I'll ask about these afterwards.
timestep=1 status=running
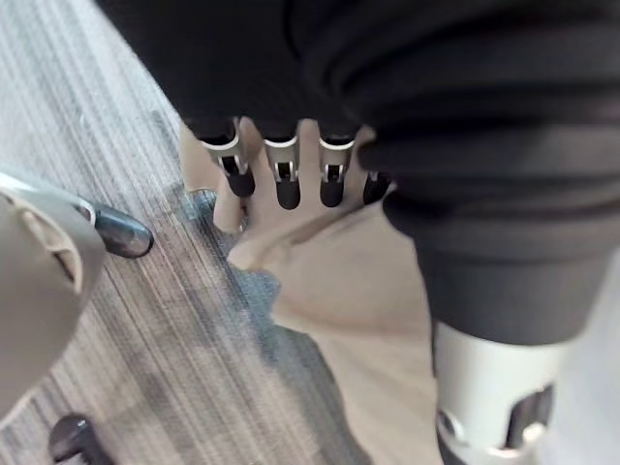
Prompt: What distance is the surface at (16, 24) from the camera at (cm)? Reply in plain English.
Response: 43.5 centimetres or so.

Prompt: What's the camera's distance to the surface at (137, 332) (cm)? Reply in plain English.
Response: About 45.4 centimetres from the camera.

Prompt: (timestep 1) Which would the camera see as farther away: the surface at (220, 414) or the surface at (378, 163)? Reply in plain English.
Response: The surface at (220, 414) is deeper.

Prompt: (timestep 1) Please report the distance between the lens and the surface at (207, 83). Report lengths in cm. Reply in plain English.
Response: The depth is 7.9 centimetres.

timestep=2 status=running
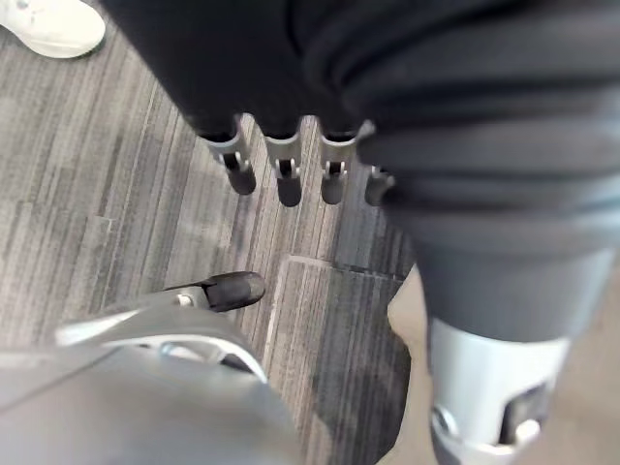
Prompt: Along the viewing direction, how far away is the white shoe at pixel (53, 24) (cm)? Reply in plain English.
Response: Depth: 44.8 centimetres.

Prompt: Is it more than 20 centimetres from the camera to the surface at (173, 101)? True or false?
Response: false

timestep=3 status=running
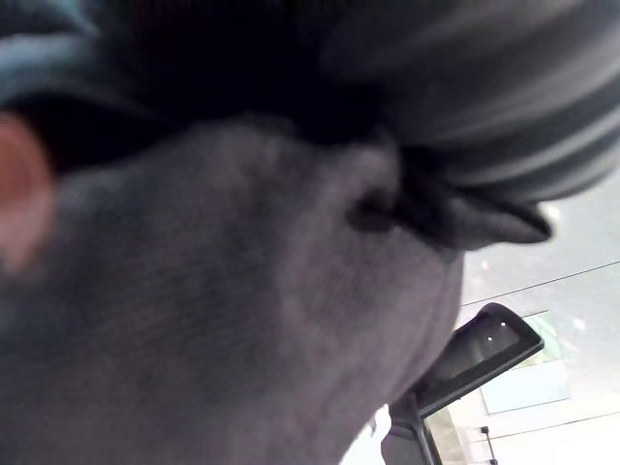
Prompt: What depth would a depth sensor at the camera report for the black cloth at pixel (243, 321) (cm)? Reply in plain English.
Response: Maybe 5.1 centimetres.

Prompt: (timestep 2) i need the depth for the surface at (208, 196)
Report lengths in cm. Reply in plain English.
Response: 49.8 centimetres, roughly.

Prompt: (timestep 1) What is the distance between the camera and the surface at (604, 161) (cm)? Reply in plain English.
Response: I'd say 4.6 centimetres.

